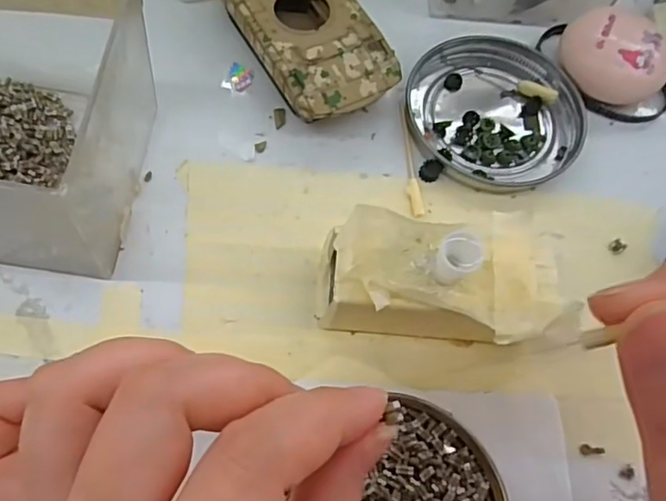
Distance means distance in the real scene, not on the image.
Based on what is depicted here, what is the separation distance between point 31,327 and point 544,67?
0.26m

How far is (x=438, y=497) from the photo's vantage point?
0.667ft

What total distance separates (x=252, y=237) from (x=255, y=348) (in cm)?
4.6

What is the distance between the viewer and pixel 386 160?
0.26 meters

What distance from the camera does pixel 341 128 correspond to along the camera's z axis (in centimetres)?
26.9

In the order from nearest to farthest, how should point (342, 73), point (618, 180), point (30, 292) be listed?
point (30, 292)
point (342, 73)
point (618, 180)

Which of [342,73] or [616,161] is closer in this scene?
[342,73]

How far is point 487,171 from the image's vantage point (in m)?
0.27

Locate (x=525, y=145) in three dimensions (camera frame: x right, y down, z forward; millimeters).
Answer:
(86, -47, 276)

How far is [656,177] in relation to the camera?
280mm

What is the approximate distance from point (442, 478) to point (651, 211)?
0.15 meters

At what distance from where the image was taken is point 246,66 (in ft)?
0.91

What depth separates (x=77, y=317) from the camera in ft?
0.71

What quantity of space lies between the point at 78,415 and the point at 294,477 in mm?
49

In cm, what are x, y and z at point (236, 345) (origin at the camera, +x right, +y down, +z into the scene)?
(-3.7, 3.6, 22.1)

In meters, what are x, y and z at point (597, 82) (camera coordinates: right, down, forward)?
(0.117, -0.075, 0.278)

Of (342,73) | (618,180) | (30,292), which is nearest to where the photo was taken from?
(30,292)

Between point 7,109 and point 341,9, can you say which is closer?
point 7,109

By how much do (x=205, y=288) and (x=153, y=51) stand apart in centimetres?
12.5

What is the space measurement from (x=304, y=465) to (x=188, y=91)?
0.650 feet

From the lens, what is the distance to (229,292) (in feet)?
0.75

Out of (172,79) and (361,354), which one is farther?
(172,79)

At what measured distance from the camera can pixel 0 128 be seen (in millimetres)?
233
